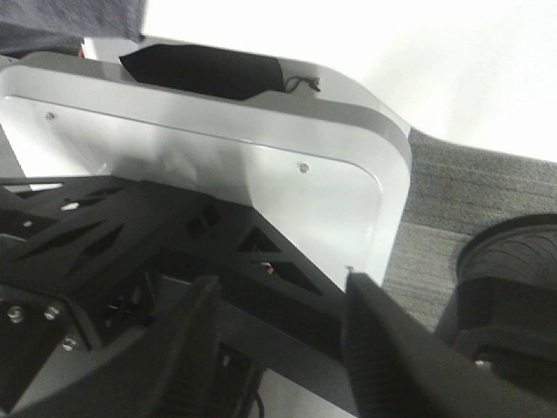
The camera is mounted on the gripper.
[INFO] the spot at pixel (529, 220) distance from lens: 117.1 cm
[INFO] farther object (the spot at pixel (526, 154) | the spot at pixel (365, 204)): the spot at pixel (365, 204)
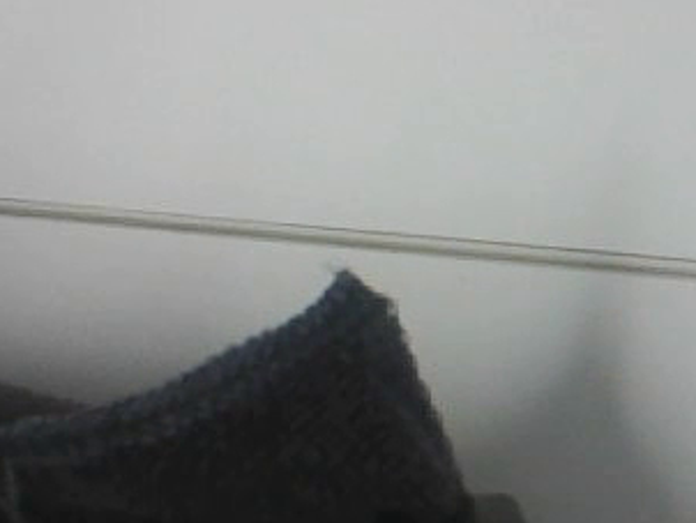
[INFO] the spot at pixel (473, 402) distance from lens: 19.4 cm
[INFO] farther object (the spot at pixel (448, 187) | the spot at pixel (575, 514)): the spot at pixel (448, 187)
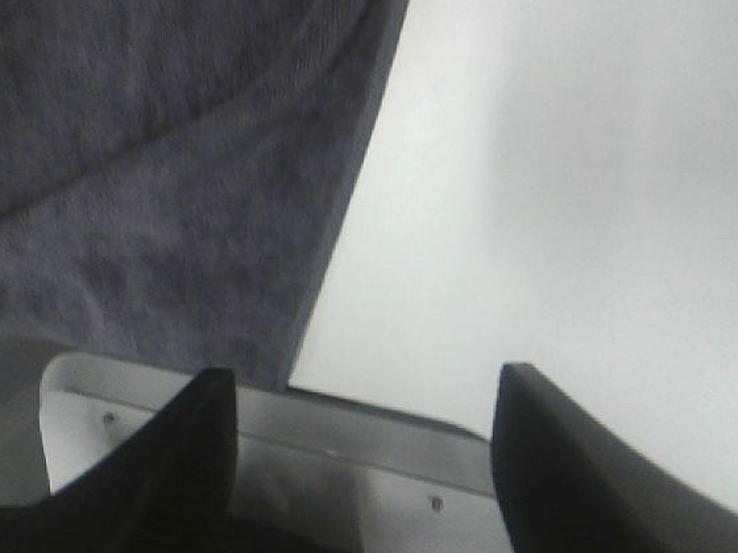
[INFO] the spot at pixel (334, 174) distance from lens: 23.3 cm
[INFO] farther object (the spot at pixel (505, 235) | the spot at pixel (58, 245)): the spot at pixel (58, 245)
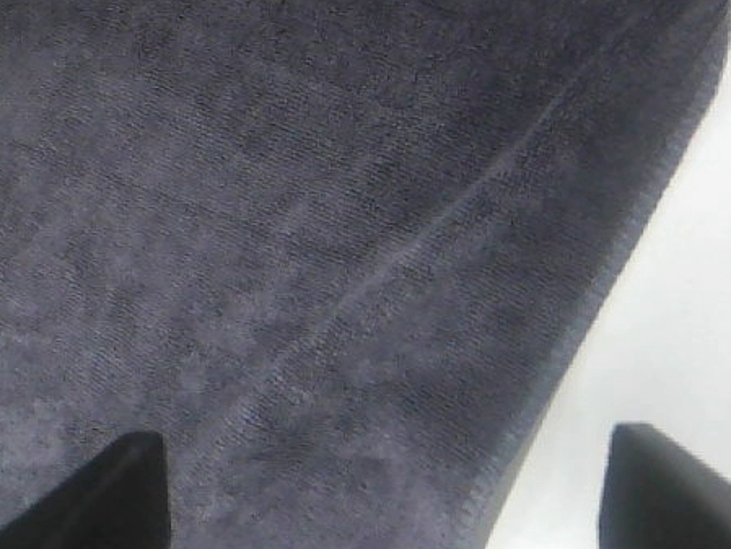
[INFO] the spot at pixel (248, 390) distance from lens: 24.8 cm
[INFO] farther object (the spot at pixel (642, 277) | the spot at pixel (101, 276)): the spot at pixel (101, 276)
